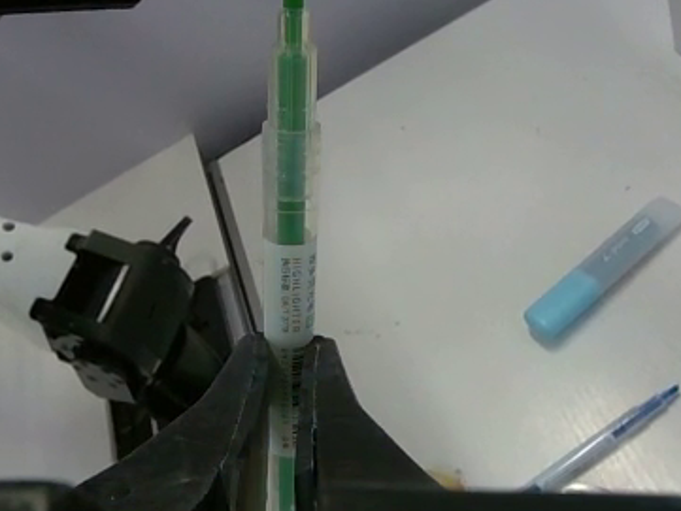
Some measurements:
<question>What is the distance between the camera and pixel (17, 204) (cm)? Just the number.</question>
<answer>73.0</answer>
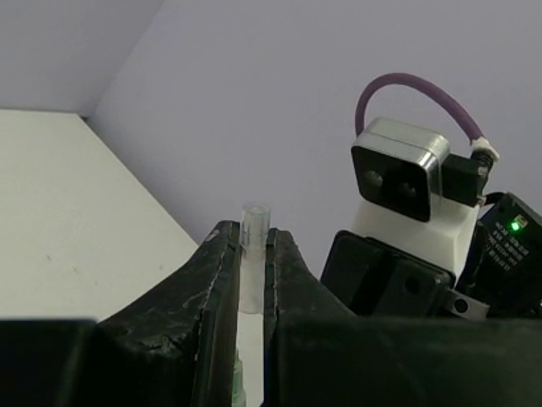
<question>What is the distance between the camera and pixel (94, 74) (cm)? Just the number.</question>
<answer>93.1</answer>
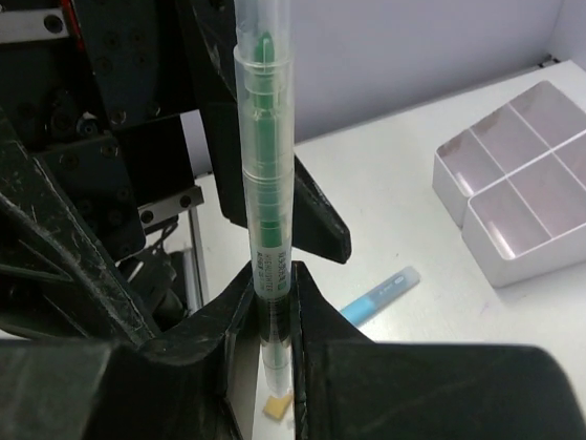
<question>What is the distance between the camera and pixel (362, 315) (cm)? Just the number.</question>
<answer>50.3</answer>
